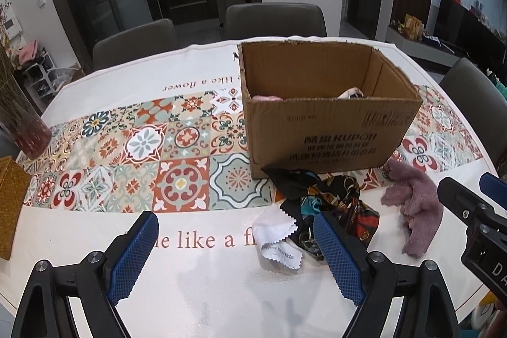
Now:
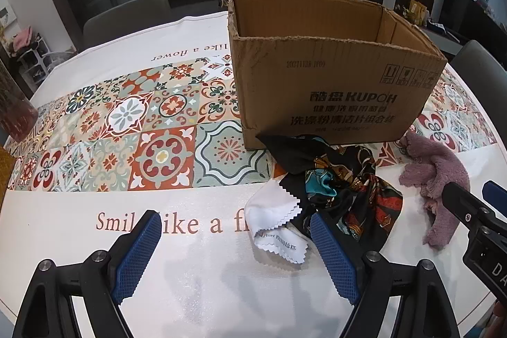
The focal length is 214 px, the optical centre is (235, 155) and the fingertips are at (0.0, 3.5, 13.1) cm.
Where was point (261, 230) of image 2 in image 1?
[266, 243]
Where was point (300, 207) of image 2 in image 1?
[296, 226]
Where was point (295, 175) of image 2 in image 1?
[292, 201]
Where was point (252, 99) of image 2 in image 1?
[259, 143]
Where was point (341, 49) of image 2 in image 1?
[329, 106]
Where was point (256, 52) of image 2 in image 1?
[264, 111]
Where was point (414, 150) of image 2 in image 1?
[395, 175]
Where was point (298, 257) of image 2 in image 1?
[295, 264]
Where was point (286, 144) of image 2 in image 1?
[285, 176]
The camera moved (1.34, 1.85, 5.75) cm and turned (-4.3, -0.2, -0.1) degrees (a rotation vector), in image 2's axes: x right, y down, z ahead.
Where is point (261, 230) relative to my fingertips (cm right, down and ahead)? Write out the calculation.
In image 1: (266, 243)
Lens distortion: small
Without the rotation = (266, 243) rotated by (4.3, 0.2, 0.1) degrees = (266, 225)
Shift in x = 266 - 261 = 5 px, too small to triangulate
Depth ≈ 19.1 cm
Right of the camera ≈ 2.4 cm
Down from the camera ≈ 7.0 cm
Offset = (right, down, depth) - fingertips = (2.4, 7.0, 19.1) - (0.0, 3.5, 13.1) = (2.4, 3.5, 6.0) cm
Between the fingers? no
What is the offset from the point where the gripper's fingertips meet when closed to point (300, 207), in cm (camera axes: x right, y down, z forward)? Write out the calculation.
In image 1: (296, 226)
Lens distortion: small
Without the rotation = (296, 226) rotated by (4.3, 0.2, 0.1) degrees = (295, 209)
Shift in x = 295 - 300 = -5 px, too small to triangulate
Depth ≈ 21.1 cm
Right of the camera ≈ 6.7 cm
Down from the camera ≈ 5.4 cm
Offset = (right, down, depth) - fingertips = (6.7, 5.4, 21.1) - (0.0, 3.5, 13.1) = (6.7, 1.9, 8.0) cm
Between the fingers? no
